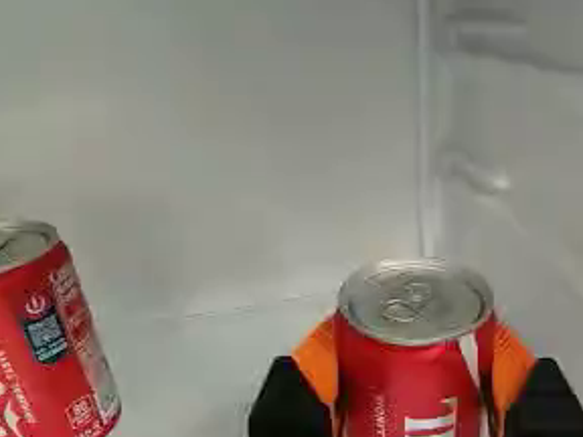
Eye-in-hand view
> How far away does the spot at pixel <23, 237> sit from the point where this was shot in cm? Roughly is fine.
25
> hey which is further back, the red metal can @ <411, 433> or the spot at pixel <53, 266>
spot at pixel <53, 266>
> If I'm looking through this camera, how far away is the spot at pixel <17, 170> in cm? Roughly is fine.
34
> What is the true 3D distance from the spot at pixel <53, 266> to the red metal can @ <411, 433> in cm? Roughly is fine.
16
> Could you check if the spot at pixel <335, 61> is closer to the camera than 20 centimetres? Yes or no?
No.
> I want to know how far the spot at pixel <130, 122> is from the camera. In cm, please. Roughly is fine.
35
> Is the gap between the camera and the spot at pixel <460, 387> smaller than 20 centimetres? Yes or no?
Yes.
> the depth at the spot at pixel <201, 144> in cm? Roughly is fine.
36
